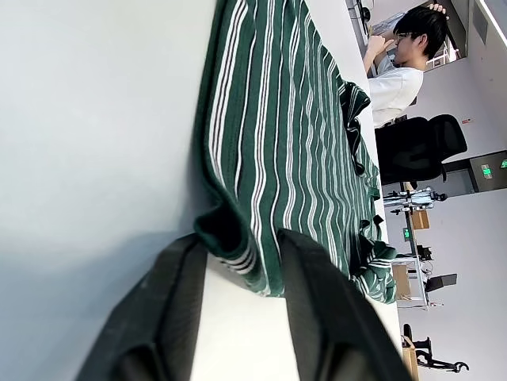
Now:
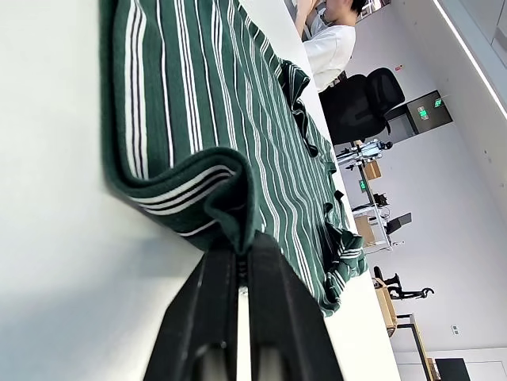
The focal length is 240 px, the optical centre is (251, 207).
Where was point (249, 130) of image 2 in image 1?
[305, 122]
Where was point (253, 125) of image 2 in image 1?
[309, 121]
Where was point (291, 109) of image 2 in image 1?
[347, 126]
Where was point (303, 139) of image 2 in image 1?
[352, 156]
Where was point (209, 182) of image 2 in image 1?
moved
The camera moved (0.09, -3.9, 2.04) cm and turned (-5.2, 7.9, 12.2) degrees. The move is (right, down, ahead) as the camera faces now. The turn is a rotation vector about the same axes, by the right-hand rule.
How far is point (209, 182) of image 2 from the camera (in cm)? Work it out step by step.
In image 1: it moved, so can't triangulate
Depth ≈ 8.7 cm
